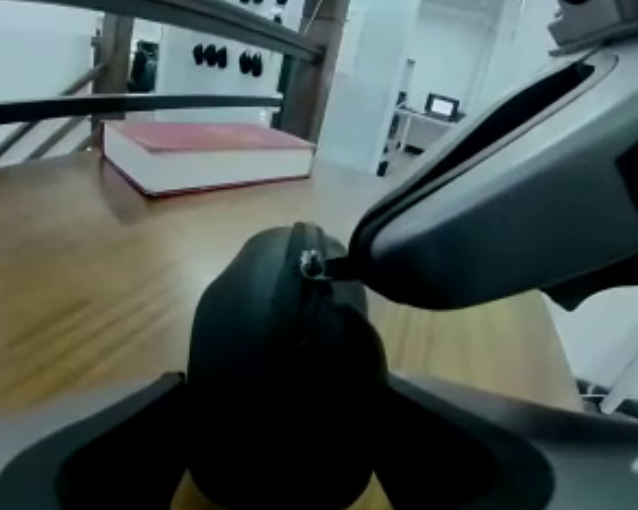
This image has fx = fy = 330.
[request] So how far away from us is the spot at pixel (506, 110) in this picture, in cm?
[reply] About 10cm
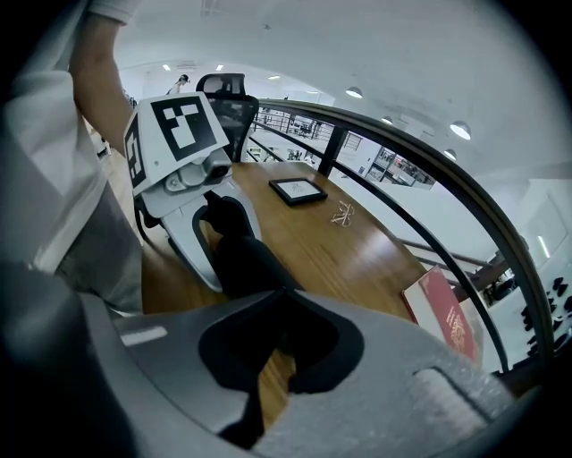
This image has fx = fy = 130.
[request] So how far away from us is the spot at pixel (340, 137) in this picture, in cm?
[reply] About 53cm
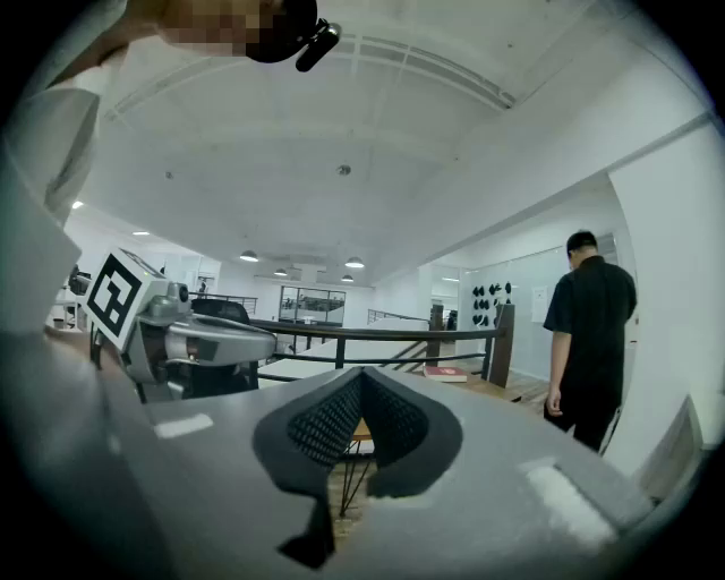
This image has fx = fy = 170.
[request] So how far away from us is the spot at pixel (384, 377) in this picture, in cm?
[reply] About 9cm
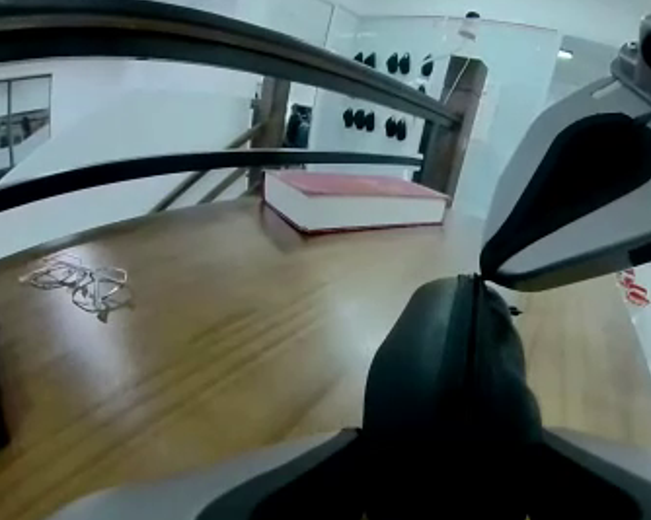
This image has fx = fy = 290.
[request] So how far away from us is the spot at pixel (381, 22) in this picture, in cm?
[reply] About 331cm
